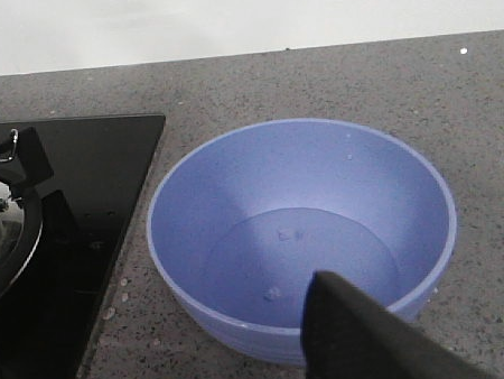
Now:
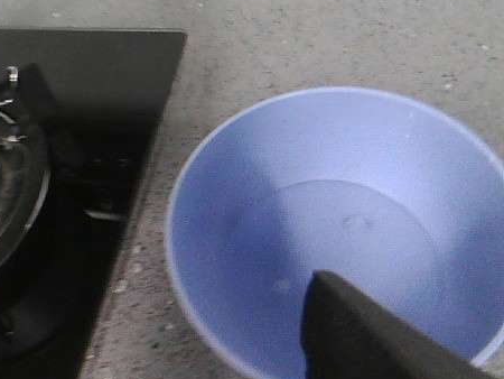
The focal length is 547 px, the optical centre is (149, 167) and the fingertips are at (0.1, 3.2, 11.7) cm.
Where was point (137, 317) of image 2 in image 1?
[124, 338]
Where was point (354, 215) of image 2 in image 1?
[317, 235]
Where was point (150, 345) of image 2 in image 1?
[138, 360]
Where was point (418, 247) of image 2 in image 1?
[374, 254]
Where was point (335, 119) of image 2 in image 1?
[289, 148]
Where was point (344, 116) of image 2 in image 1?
[296, 144]
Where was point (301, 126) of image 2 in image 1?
[261, 157]
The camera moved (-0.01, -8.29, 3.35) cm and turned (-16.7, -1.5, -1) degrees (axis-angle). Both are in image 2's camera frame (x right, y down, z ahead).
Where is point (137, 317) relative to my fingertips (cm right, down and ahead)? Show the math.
Match in image 1: (124, 338)
Lens distortion: small
Without the rotation = (124, 338) rotated by (16.7, 1.5, 1) degrees = (138, 173)
Disparity in y = 173 − 317 = -144 px
Pixels from centre = 173 − 167 = 6 px
Depth = (focal length × move down − pixels from centre × move ahead) ÷ disparity = (547 × (-8.29) − 6 × 3.35) ÷ (-144) = (-4534.63 − 20.1) ÷ (-144) = -4554.73 ÷ (-144) = 31.6 cm
Right of the camera = (x − centre x) × depth ÷ focal length = (137 − 149) × 31.6 ÷ 547 = -0.7 cm
Down from the camera = (y − centre y) × depth ÷ focal length = (317 − 167) × 31.6 ÷ 547 = 8.7 cm
Offset = (right, down, depth) − fingertips = (-0.7, 8.7, 31.6) − (0.1, 3.2, 11.7) = (-0.8, 5.5, 19.9) cm
Is that point where the fingertips would close? no
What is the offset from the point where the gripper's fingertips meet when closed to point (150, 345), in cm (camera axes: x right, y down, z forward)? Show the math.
Match in image 1: (138, 360)
Lens distortion: small
Without the rotation = (138, 360) rotated by (16.7, 1.5, 1) degrees = (151, 193)
Disparity in y = 193 − 345 = -152 px
Pixels from centre = 193 − 167 = 26 px
Depth = (focal length × move down − pixels from centre × move ahead) ÷ disparity = (547 × (-8.29) − 26 × 3.35) ÷ (-152) = (-4534.63 − 87.1) ÷ (-152) = -4621.73 ÷ (-152) = 30.4 cm
Right of the camera = (x − centre x) × depth ÷ focal length = (150 − 149) × 30.4 ÷ 547 = 0.1 cm
Down from the camera = (y − centre y) × depth ÷ focal length = (345 − 167) × 30.4 ÷ 547 = 9.9 cm
Offset = (right, down, depth) − fingertips = (0.1, 9.9, 30.4) − (0.1, 3.2, 11.7) = (0.0, 6.7, 18.7) cm
Is that point where the fingertips would close? no
